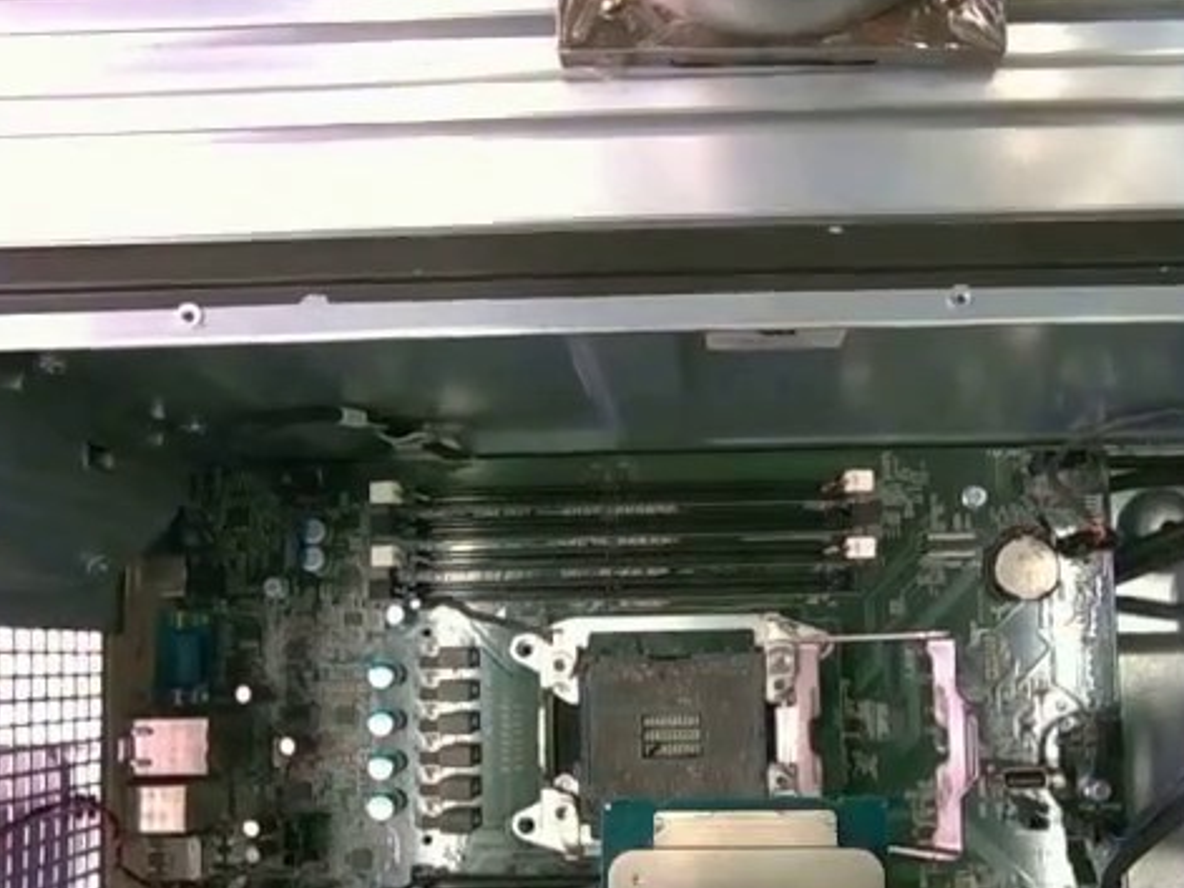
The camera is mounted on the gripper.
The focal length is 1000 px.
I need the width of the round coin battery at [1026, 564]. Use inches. 0.9 inches.
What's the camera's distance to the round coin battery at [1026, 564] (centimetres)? 31.5 centimetres.
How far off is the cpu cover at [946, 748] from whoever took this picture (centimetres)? 31.7 centimetres.
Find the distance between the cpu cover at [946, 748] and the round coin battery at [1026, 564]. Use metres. 0.063 metres.
